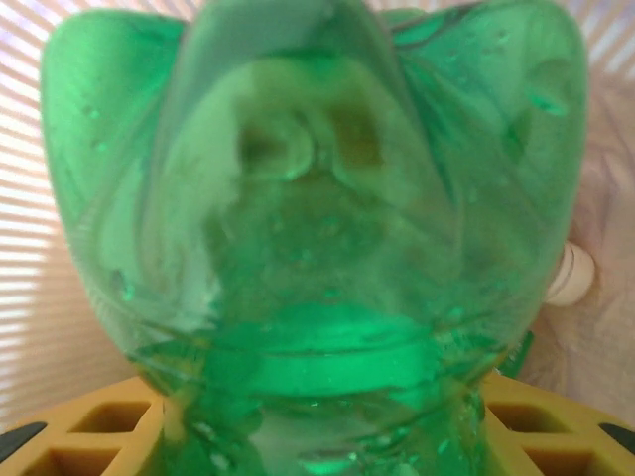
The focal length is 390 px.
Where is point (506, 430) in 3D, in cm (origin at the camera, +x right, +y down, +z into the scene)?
(2.9, 3.0, 6.0)

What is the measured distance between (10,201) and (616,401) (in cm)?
24.1

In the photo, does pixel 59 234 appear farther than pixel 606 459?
Yes

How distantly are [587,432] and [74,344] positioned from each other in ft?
0.590

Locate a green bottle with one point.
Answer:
(317, 248)

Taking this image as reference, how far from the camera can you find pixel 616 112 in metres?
0.116

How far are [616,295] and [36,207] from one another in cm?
23.3

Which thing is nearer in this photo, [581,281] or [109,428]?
[109,428]

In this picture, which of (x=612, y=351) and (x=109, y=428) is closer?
(x=109, y=428)

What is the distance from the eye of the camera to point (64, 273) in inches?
5.95

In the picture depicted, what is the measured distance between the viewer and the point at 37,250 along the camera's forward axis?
13.8 centimetres

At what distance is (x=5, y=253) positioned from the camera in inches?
5.07

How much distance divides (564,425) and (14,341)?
170 millimetres

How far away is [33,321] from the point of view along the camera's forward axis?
0.145m

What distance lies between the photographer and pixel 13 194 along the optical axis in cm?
12.5

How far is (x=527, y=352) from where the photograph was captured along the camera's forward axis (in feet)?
0.681

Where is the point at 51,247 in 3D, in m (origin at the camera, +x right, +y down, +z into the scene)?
(-0.098, 0.004, 0.142)

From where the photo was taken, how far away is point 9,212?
0.126 metres
